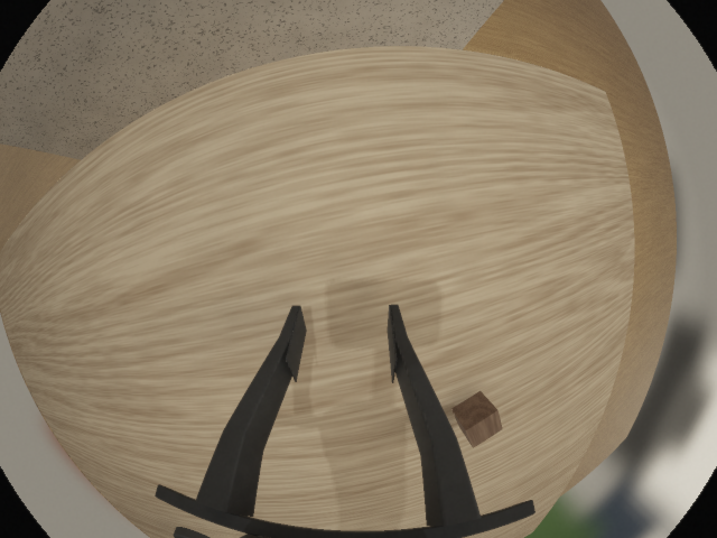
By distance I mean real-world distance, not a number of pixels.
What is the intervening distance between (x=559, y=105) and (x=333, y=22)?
0.369 m

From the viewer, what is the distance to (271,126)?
0.126 metres

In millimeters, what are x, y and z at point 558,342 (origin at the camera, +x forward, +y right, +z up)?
(173, 180, -66)

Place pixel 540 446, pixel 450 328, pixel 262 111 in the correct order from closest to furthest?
pixel 262 111
pixel 450 328
pixel 540 446

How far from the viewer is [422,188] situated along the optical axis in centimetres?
14.1

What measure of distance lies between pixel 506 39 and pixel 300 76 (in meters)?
1.858

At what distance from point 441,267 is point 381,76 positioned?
127mm

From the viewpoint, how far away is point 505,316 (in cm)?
16.0

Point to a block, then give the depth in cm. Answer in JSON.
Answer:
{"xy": [477, 418], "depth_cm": 14.5}

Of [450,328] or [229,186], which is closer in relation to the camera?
[229,186]

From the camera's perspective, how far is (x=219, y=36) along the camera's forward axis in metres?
0.233

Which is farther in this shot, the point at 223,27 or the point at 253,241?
the point at 223,27

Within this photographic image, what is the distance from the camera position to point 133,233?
0.409ft

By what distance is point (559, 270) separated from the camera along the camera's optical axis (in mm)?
161

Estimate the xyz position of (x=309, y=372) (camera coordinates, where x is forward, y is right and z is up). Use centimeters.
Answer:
(15.1, -3.1, -6.6)

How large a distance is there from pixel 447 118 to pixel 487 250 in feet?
0.294

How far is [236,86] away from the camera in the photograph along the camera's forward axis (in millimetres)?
119

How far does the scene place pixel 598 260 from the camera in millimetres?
167
